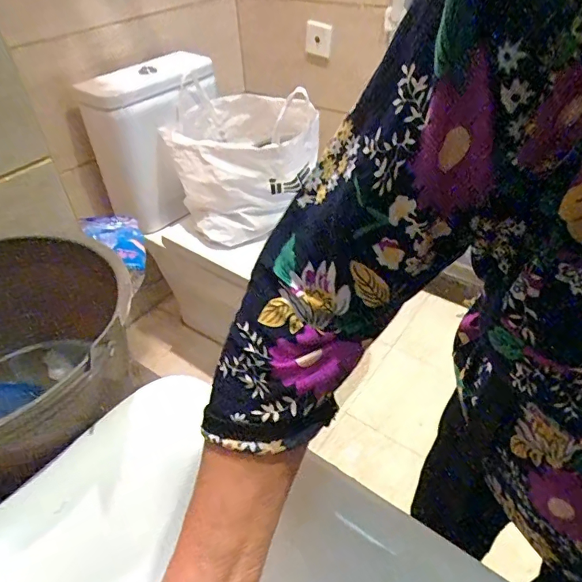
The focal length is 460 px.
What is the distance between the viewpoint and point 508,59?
17.7cm

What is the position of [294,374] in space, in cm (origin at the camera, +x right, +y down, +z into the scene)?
(0.2, 4.9, 26.9)

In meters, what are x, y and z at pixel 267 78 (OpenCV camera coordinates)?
(-0.060, -0.533, 1.144)

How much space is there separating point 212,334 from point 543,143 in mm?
1243

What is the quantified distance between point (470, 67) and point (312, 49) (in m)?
0.882

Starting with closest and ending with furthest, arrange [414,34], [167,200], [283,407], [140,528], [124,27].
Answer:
1. [414,34]
2. [283,407]
3. [140,528]
4. [124,27]
5. [167,200]

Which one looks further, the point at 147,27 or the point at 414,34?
the point at 147,27

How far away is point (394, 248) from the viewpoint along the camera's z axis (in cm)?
24.2

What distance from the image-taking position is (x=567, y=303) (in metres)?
0.225

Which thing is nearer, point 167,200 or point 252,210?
point 252,210

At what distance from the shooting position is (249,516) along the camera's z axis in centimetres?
25.9

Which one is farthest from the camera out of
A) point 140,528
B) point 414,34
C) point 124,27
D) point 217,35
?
point 217,35

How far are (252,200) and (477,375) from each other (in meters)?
0.662

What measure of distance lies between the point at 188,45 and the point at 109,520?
82.5 centimetres

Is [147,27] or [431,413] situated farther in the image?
[431,413]

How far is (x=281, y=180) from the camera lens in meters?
0.914

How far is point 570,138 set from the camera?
18.4 centimetres

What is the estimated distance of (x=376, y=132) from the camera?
0.756 feet

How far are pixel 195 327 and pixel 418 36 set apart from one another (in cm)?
119.0

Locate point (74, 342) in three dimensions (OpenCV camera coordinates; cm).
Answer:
(-25.7, 6.1, 54.2)

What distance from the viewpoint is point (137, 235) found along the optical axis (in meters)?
0.720

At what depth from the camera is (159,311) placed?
1279 millimetres

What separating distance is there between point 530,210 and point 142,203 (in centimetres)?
97.7
